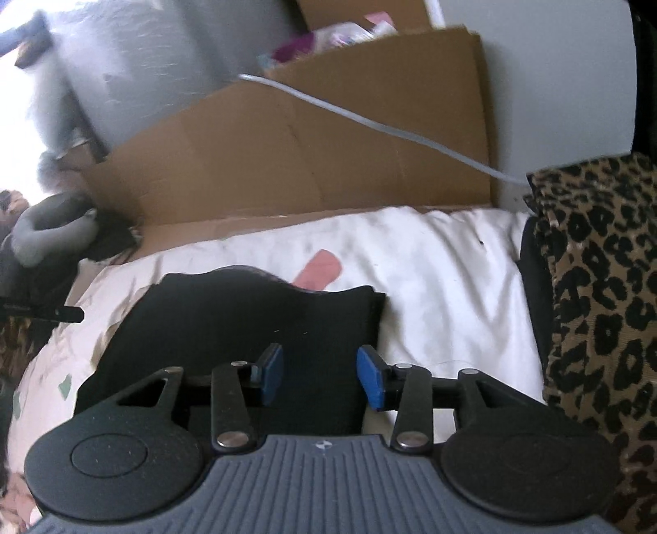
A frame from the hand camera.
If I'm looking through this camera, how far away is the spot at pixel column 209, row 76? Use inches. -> 14.7 inches
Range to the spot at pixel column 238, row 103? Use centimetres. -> 33.7 centimetres
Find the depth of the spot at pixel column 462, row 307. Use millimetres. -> 239 millimetres
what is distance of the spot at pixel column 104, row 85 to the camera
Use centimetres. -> 39.6 centimetres
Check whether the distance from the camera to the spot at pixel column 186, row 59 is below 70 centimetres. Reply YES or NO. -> YES
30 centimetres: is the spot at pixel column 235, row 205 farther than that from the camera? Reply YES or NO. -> YES
